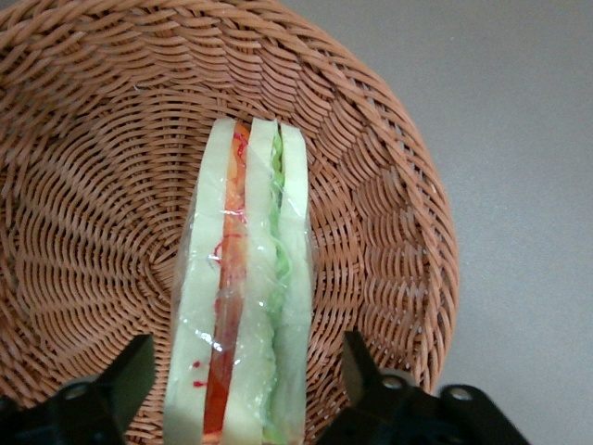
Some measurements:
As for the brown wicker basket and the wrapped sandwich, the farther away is the brown wicker basket.
